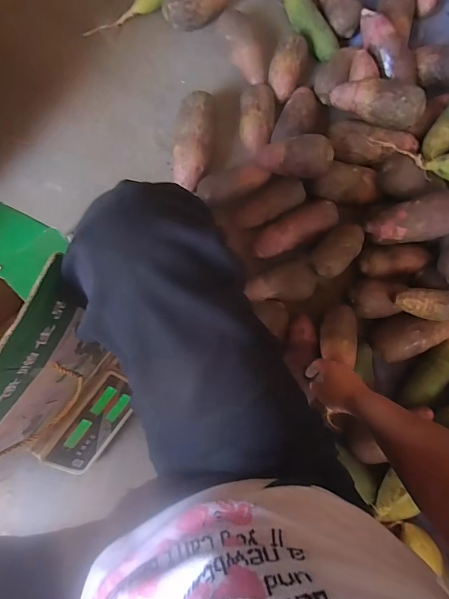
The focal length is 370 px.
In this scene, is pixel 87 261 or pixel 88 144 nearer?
pixel 87 261

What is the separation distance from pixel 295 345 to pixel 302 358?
0.089ft

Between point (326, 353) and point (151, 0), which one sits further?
point (151, 0)

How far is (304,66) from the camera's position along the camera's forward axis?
76.6 cm

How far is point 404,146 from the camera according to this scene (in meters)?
0.67

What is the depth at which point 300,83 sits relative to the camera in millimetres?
783

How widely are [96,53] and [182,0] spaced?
21.9 cm

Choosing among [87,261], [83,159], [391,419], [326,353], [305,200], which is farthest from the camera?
[83,159]

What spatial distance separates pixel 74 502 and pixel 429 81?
110.2 centimetres

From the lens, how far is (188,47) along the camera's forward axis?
79.2 centimetres

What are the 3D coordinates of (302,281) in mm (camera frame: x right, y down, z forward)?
(149, -34, 684)

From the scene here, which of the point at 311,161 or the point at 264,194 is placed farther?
the point at 264,194

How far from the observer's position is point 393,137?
672 mm

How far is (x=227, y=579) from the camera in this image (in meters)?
0.20

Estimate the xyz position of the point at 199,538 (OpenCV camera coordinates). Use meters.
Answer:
(-0.017, 0.172, 0.262)

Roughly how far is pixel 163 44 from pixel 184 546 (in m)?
0.91

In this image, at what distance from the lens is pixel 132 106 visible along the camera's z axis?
2.643ft

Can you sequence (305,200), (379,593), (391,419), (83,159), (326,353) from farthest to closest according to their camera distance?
1. (83,159)
2. (305,200)
3. (326,353)
4. (391,419)
5. (379,593)

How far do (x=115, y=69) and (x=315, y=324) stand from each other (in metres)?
0.70

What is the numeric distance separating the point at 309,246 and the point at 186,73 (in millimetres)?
468

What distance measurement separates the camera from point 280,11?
0.78 metres

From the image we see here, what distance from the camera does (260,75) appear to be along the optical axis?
0.77 meters

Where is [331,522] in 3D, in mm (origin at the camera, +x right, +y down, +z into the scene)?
(83, 173, 278)
